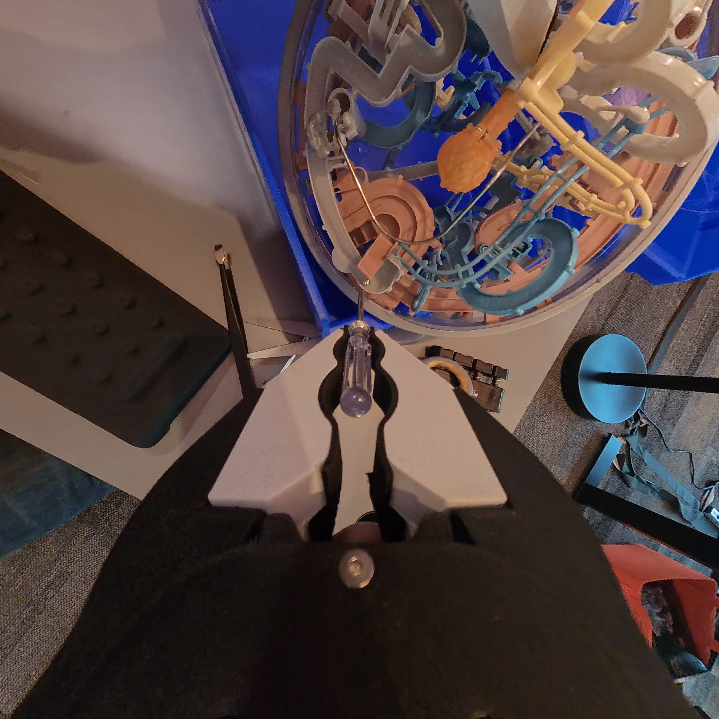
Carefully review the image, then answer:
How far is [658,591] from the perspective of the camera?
1186 mm

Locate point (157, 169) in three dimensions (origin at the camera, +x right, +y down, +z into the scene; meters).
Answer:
(-0.150, -0.141, 0.225)

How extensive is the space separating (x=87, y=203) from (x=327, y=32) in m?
0.198

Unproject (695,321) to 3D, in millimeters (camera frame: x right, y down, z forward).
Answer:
(1625, -184, 1458)

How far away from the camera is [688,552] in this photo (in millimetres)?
910

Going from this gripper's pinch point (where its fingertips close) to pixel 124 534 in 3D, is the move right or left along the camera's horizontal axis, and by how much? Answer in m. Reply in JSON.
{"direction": "left", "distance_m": 0.045}

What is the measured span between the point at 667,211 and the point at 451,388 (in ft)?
0.530

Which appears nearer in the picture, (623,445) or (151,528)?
(151,528)

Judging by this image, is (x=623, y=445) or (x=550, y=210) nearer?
(x=550, y=210)

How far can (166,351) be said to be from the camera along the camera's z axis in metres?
0.211

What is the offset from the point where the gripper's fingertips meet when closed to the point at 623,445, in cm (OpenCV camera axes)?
(118.4, 40.2, 120.2)

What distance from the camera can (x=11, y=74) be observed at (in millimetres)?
202

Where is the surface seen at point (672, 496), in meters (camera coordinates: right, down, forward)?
(1.451, 0.635, 1.400)

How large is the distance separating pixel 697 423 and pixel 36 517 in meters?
2.311

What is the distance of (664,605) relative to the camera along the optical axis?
3.823 feet

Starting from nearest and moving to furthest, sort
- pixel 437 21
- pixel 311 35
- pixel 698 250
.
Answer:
1. pixel 437 21
2. pixel 311 35
3. pixel 698 250

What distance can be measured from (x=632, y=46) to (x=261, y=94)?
24.7 cm

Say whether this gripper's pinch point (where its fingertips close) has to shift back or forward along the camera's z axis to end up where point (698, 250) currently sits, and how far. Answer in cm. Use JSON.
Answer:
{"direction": "forward", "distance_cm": 13.6}

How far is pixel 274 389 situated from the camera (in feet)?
0.306

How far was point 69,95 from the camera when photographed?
0.211m

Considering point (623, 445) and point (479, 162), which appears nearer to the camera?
point (479, 162)

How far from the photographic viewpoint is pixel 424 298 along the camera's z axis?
0.175 m

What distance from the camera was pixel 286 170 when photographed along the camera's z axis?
0.559 feet

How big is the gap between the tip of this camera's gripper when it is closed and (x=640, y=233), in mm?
154

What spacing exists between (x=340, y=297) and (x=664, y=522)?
54.79 inches

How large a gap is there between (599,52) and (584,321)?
1.489 meters

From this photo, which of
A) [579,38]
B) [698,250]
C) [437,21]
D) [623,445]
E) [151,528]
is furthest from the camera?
[623,445]
